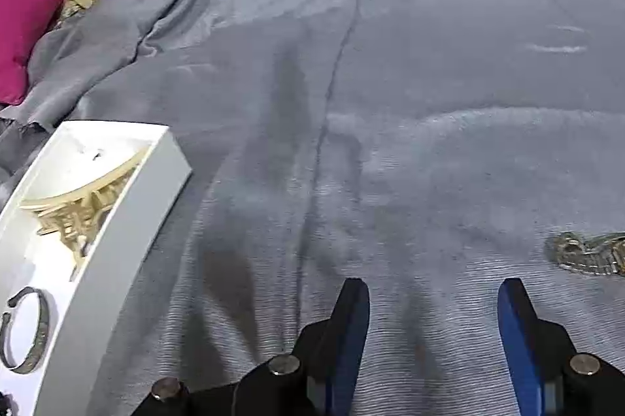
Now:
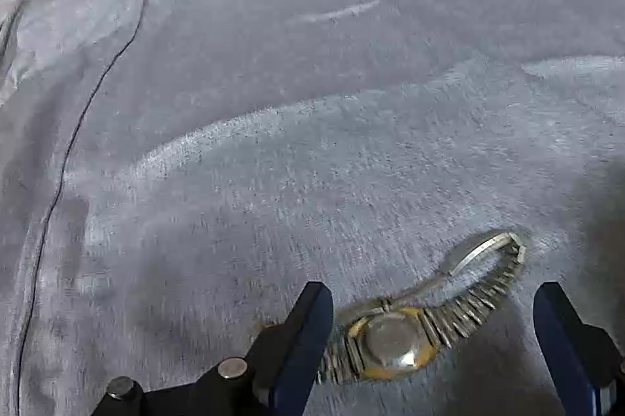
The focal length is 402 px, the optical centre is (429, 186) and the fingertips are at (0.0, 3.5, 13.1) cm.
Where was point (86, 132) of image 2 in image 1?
[343, 86]
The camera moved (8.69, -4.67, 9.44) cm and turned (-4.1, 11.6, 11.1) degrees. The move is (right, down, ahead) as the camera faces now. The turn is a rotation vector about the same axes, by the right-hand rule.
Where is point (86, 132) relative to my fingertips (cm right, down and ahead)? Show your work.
In image 1: (343, 86)
Lens distortion: too large to triangulate
Depth ≈ 20.3 cm
Right of the camera ≈ -24.1 cm
Down from the camera ≈ -3.8 cm
From the fingertips = (right, down, depth) - fingertips = (-24.1, -3.8, 20.3) - (0.0, 3.5, 13.1) = (-24.1, -7.3, 7.2) cm
If I closed now, would that point be between the fingertips? no
